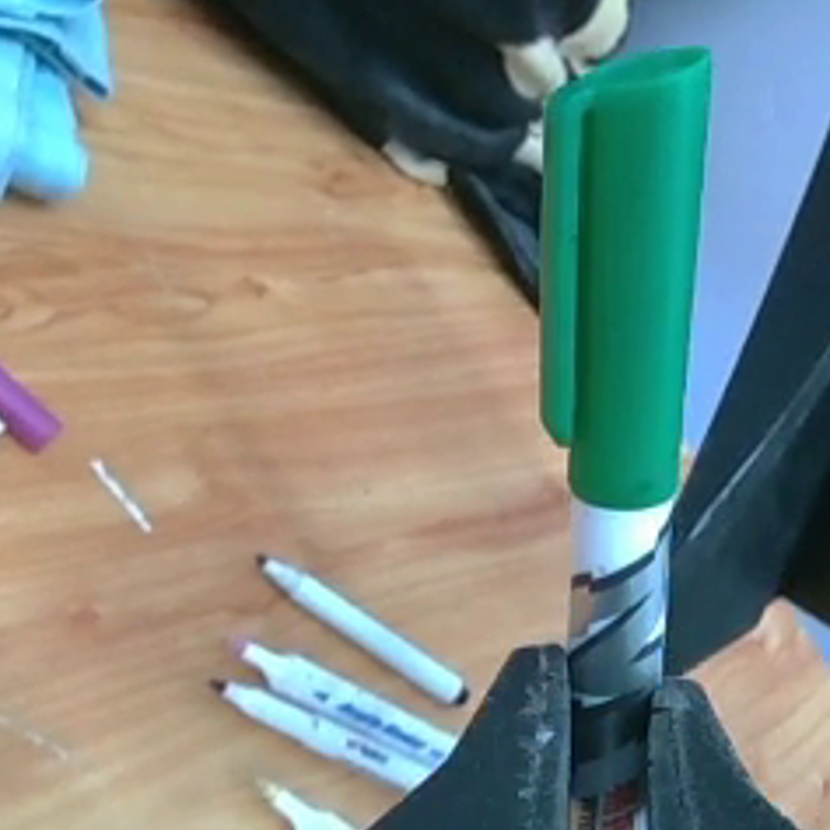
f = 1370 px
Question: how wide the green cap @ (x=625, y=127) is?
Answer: 0.5 inches

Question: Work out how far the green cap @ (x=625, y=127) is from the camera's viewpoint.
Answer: 4.5 inches

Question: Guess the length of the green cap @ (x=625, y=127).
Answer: 1.6 inches

